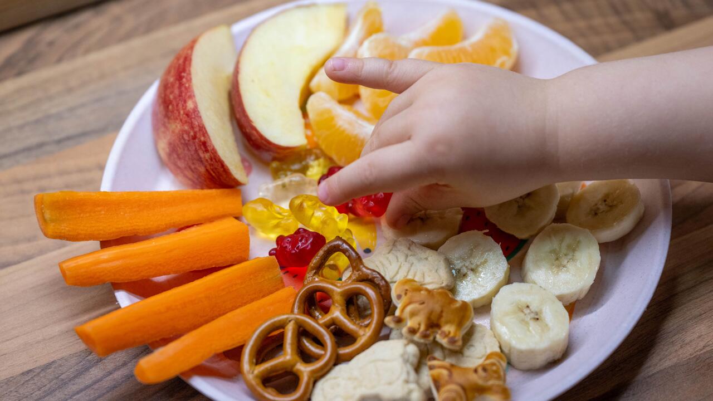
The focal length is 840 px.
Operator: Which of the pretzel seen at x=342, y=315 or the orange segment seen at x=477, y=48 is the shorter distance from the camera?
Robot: The pretzel
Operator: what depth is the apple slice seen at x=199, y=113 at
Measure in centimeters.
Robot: 36.3 centimeters
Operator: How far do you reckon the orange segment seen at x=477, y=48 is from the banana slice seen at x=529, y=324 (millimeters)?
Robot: 144 millimeters
